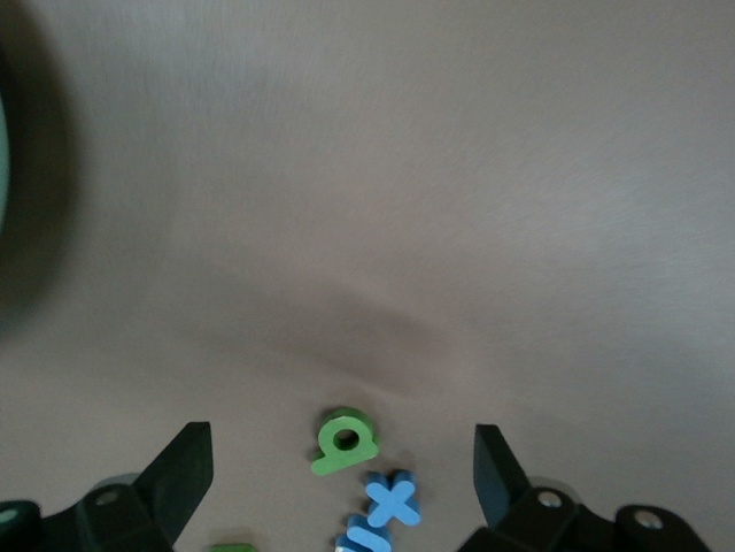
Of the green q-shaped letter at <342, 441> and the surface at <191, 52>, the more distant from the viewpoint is the green q-shaped letter at <342, 441>.
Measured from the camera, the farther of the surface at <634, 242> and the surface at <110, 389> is the surface at <110, 389>.
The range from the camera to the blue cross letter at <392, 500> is 8.0 inches.
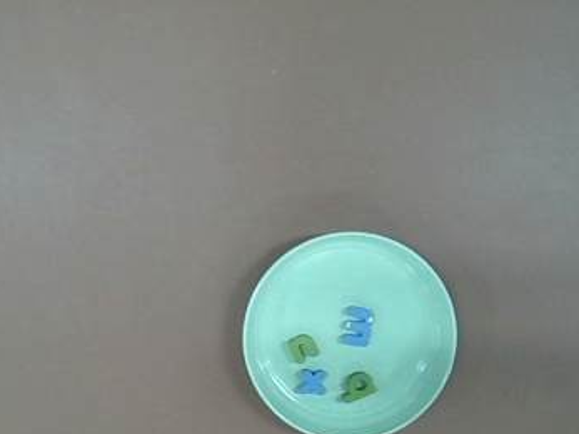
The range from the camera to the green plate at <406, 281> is 25.0 inches.
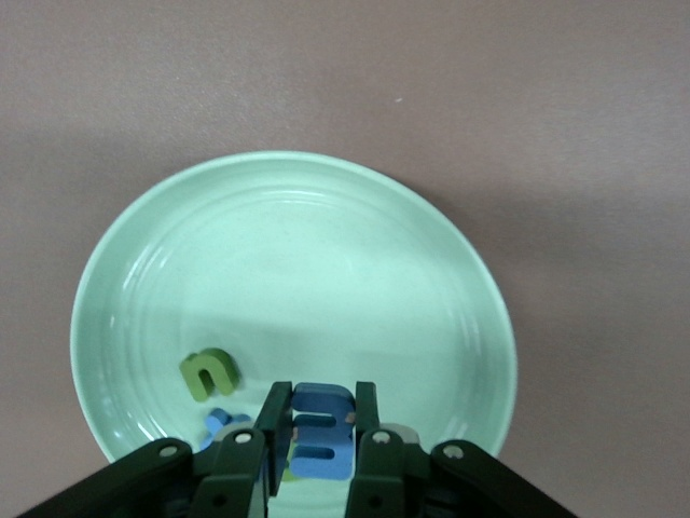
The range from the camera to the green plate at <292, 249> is 7.6 inches.
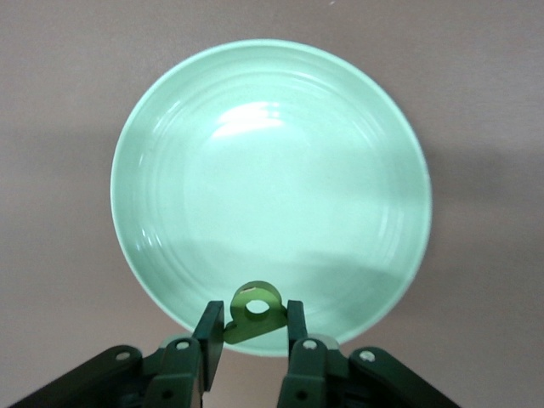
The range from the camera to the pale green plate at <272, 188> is 8.7 inches.
